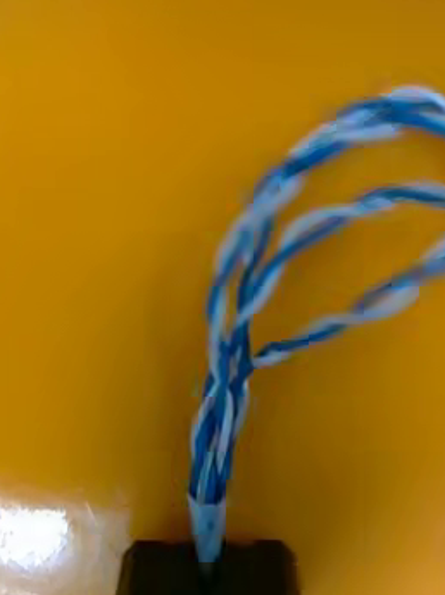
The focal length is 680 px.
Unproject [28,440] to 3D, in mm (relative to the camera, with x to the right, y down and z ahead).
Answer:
(-27, 20, 96)

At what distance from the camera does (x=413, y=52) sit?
0.255ft

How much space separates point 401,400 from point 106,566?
50mm

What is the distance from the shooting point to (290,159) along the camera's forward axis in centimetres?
8.2

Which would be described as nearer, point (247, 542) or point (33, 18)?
point (33, 18)

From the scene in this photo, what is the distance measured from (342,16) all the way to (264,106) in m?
0.01

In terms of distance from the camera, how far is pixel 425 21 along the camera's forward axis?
0.250 ft

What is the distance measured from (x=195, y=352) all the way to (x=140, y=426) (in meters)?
0.01

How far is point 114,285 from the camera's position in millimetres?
88

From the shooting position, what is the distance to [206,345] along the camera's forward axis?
0.09m

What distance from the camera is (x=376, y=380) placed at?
0.09 metres

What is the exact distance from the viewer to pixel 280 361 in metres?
0.09

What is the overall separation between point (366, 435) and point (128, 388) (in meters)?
0.03

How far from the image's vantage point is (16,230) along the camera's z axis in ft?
0.28

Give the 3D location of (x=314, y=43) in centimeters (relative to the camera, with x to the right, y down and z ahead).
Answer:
(1.1, -3.0, 7.7)

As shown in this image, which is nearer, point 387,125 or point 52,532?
point 387,125

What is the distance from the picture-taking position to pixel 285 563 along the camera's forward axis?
0.330ft

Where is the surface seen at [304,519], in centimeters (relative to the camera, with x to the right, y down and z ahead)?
(1.2, 3.2, 10.3)

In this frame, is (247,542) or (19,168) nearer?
(19,168)
